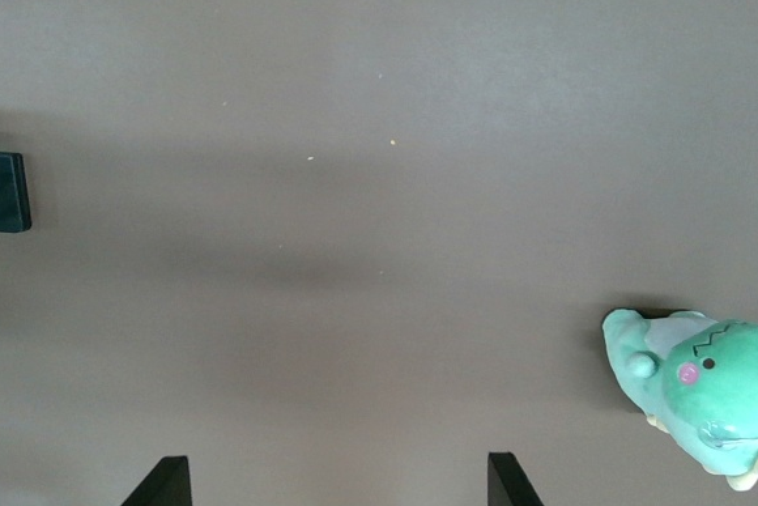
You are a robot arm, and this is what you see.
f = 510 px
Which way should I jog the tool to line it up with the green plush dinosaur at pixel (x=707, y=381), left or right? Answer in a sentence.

The green plush dinosaur at pixel (x=707, y=381) lies to the gripper's right.

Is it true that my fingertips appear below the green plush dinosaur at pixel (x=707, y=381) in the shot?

Yes.

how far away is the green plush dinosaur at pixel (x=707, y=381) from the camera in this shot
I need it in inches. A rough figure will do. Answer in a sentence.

From where the picture was taken, the green plush dinosaur at pixel (x=707, y=381) is about 15 in away.

